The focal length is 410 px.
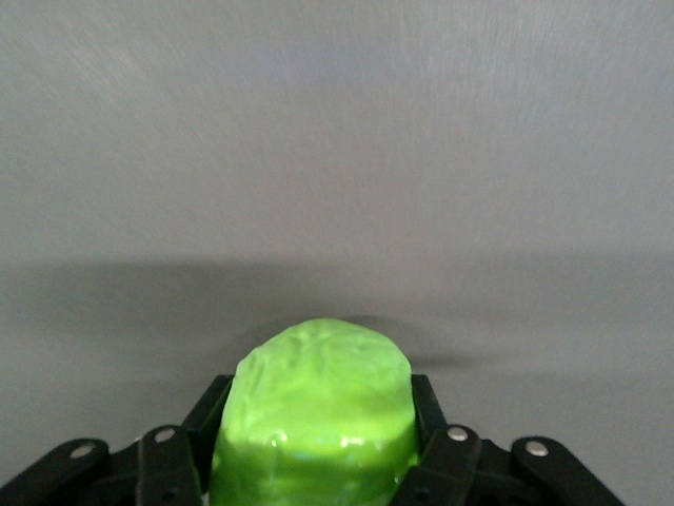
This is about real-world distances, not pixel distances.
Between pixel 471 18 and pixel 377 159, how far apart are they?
0.207 ft

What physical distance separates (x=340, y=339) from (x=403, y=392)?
2.7cm

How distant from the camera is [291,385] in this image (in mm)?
122

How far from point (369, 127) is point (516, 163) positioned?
62mm

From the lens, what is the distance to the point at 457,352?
0.609ft

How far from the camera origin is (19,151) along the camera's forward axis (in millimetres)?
165

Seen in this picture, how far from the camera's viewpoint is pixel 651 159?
166mm

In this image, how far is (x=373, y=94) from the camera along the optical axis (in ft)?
0.52

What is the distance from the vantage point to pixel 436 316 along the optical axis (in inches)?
7.14

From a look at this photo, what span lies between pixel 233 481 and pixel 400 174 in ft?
0.40

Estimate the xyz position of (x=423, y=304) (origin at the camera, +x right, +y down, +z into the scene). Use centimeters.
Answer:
(3.7, 2.2, 18.0)

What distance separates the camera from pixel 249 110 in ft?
0.53

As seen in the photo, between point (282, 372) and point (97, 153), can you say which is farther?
point (97, 153)

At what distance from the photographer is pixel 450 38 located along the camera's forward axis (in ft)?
0.51

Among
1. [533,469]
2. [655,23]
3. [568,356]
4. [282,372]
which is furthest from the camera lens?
[568,356]

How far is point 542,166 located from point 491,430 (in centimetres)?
12.5

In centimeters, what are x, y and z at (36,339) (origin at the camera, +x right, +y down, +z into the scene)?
(-13.8, 3.9, 18.4)

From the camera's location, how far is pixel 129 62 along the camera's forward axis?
0.16 metres

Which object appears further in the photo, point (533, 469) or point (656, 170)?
point (656, 170)

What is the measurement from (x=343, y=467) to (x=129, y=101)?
0.15m

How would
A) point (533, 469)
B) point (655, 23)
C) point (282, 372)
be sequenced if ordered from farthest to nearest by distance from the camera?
point (655, 23) > point (282, 372) > point (533, 469)

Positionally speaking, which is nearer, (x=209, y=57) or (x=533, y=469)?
(x=533, y=469)

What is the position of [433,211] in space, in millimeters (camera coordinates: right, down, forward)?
(39, -18, 170)
